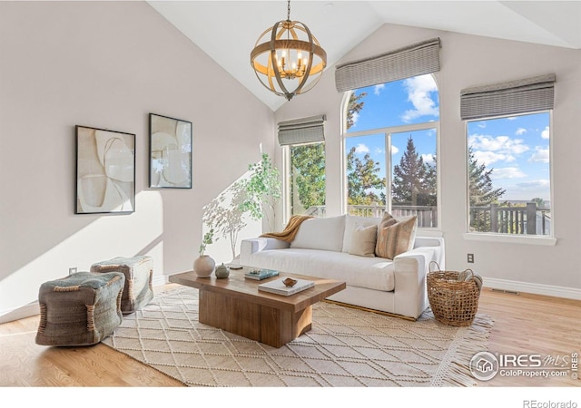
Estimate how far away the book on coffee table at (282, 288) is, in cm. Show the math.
Endpoints: (259, 284), (311, 287)
Physical size ≈ 36.4 cm
Size in the image = √((311 - 259)² + (287 - 284)²) = 52 px
Focal length ≈ 350 px
Distance from the camera = focal length × physical size / size in the image = 350 × 36.4 / 52 = 245.0 cm
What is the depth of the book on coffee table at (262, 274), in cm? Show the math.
Endpoints: (244, 275), (279, 273)
Physical size ≈ 28.0 cm
Size in the image = √((279 - 244)² + (275 - 273)²) = 35 px
Distance from the camera = focal length × physical size / size in the image = 350 × 28.0 / 35 = 280.0 cm
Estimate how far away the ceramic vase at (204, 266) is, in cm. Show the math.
Endpoints: (204, 254), (204, 278)
Physical size ≈ 19.1 cm
Size in the image = 278 - 254 = 24 px
Distance from the camera = focal length × physical size / size in the image = 350 × 19.1 / 24 = 278.5 cm
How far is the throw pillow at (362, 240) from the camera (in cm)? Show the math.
Endpoints: (370, 225), (370, 257)
Physical size ≈ 32.8 cm
Size in the image = 257 - 225 = 32 px
Distance from the camera = focal length × physical size / size in the image = 350 × 32.8 / 32 = 358.7 cm
